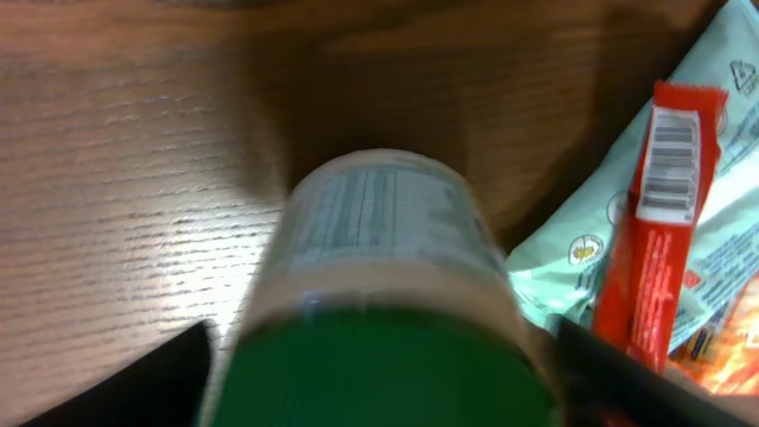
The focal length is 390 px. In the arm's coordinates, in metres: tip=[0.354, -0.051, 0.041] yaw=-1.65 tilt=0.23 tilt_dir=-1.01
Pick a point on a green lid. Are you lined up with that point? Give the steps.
Green lid: at (346, 367)
Where the gripper would land: (350, 265)
Gap right in the picture ≈ -0.011 m
Gap up in the picture ≈ 0.022 m (measured parallel to the ground, though from here the point appears below the landing spot)
Picture right, in the arm's axes = (cos(yaw), sin(yaw)) = (cos(-1.65), sin(-1.65)) = (-0.079, -0.997)
Picture up, in the arm's axes = (-sin(yaw), cos(yaw)) = (0.997, -0.079)
Move = gap right × picture right + gap up × picture up = -0.011 × (-0.079, -0.997) + 0.022 × (0.997, -0.079) = (0.023, 0.009) m
Target = tip + move = (0.354, -0.051) + (0.023, 0.009) = (0.377, -0.042) m
Length of the move = √(0.023² + 0.009²) = 0.025 m
Lined up (within 0.02 m)? 0.025 ≥ 0.02, so no
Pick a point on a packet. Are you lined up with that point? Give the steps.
Packet: at (633, 319)
Where the gripper would land: (350, 265)
Gap right in the picture ≈ 0.088 m
Gap up in the picture ≈ -0.009 m
Picture right, in the arm's axes = (cos(yaw), sin(yaw)) = (cos(-1.65), sin(-1.65)) = (-0.079, -0.997)
Picture up, in the arm's axes = (-sin(yaw), cos(yaw)) = (0.997, -0.079)
Move = gap right × picture right + gap up × picture up = 0.088 × (-0.079, -0.997) + (-0.009) × (0.997, -0.079) = (-0.016, -0.087) m
Target = tip + move = (0.354, -0.051) + (-0.016, -0.087) = (0.338, -0.138) m
Length of the move = √((-0.016)² + (-0.087)²) = 0.088 m
Lined up (within 0.02 m)? 0.088 ≥ 0.02, so no
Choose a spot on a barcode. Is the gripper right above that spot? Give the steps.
Barcode: at (673, 154)
Where the gripper would land: (350, 265)
Gap right in the picture ≈ 0.091 m
Gap up in the picture ≈ 0.044 m
Picture right, in the arm's axes = (cos(yaw), sin(yaw)) = (cos(-1.65), sin(-1.65)) = (-0.079, -0.997)
Picture up, in the arm's axes = (-sin(yaw), cos(yaw)) = (0.997, -0.079)
Move = gap right × picture right + gap up × picture up = 0.091 × (-0.079, -0.997) + 0.044 × (0.997, -0.079) = (0.037, -0.094) m
Target = tip + move = (0.354, -0.051) + (0.037, -0.094) = (0.391, -0.145) m
Length of the move = √(0.037² + (-0.094)²) = 0.101 m
Lined up (within 0.02 m)? 0.101 ≥ 0.02, so no
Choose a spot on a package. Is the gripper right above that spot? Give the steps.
Package: at (557, 261)
Where the gripper would land: (350, 265)
Gap right in the picture ≈ 0.071 m
Gap up in the picture ≈ 0.005 m
Picture right, in the arm's axes = (cos(yaw), sin(yaw)) = (cos(-1.65), sin(-1.65)) = (-0.079, -0.997)
Picture up, in the arm's axes = (-sin(yaw), cos(yaw)) = (0.997, -0.079)
Move = gap right × picture right + gap up × picture up = 0.071 × (-0.079, -0.997) + 0.005 × (0.997, -0.079) = (-0.001, -0.071) m
Target = tip + move = (0.354, -0.051) + (-0.001, -0.071) = (0.353, -0.122) m
Length of the move = √((-0.001)² + (-0.071)²) = 0.071 m
Lined up (within 0.02 m)? 0.071 ≥ 0.02, so no
